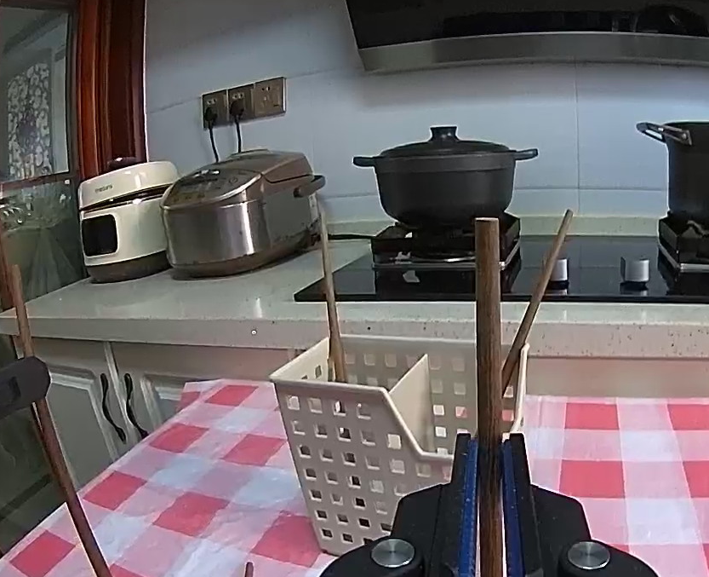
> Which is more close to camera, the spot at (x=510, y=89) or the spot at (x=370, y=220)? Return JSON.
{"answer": "spot at (x=510, y=89)"}
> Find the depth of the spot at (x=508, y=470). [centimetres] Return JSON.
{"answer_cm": 10.1}
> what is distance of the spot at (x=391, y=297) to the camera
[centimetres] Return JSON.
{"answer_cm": 68.1}
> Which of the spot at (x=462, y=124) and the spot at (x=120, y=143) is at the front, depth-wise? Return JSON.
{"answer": "spot at (x=462, y=124)"}
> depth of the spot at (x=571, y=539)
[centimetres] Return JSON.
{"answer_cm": 7.7}
